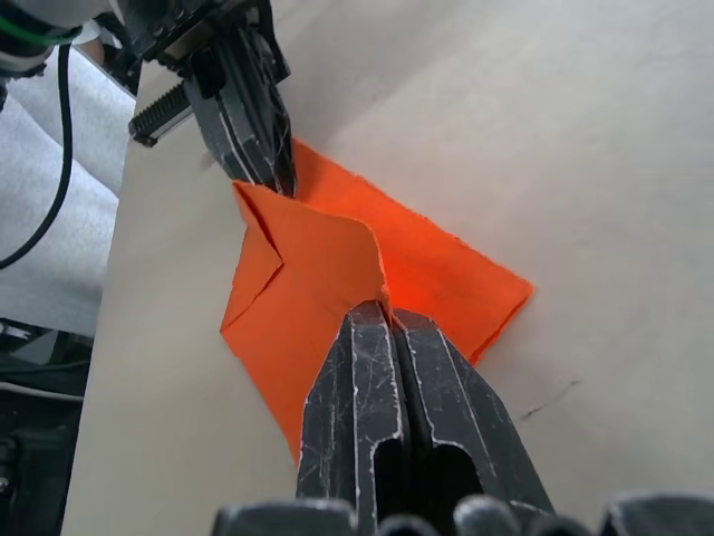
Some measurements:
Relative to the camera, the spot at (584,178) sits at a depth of 10.3 cm.
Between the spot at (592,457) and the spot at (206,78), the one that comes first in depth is the spot at (592,457).
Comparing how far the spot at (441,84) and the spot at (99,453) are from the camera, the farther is the spot at (99,453).
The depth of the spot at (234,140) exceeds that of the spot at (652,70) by 5.2 cm.
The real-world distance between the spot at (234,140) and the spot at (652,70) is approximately 12.6 cm.
